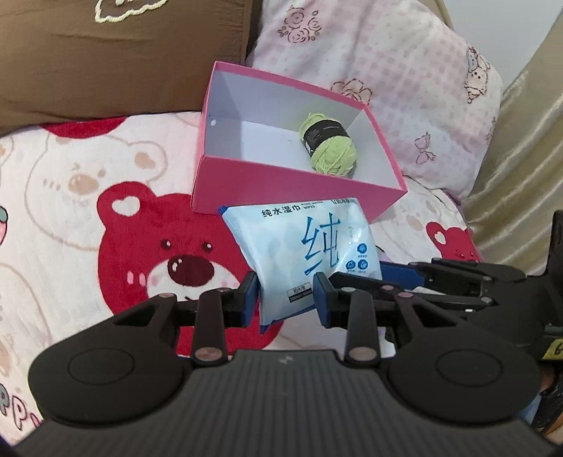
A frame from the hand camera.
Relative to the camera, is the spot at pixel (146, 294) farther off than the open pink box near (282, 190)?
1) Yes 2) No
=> 2
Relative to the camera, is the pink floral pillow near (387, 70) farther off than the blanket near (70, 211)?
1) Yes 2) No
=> 1
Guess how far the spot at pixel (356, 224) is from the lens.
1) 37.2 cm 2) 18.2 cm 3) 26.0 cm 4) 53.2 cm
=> 2
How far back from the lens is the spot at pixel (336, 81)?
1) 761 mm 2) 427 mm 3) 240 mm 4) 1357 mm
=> 2
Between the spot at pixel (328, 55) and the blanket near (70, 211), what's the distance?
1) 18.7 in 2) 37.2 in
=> 1
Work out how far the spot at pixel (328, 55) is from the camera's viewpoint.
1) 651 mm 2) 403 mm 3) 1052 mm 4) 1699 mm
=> 2
